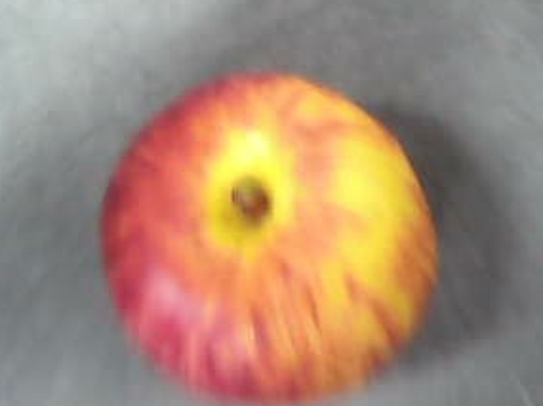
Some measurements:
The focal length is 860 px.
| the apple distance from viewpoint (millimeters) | 174 |
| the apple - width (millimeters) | 70 |
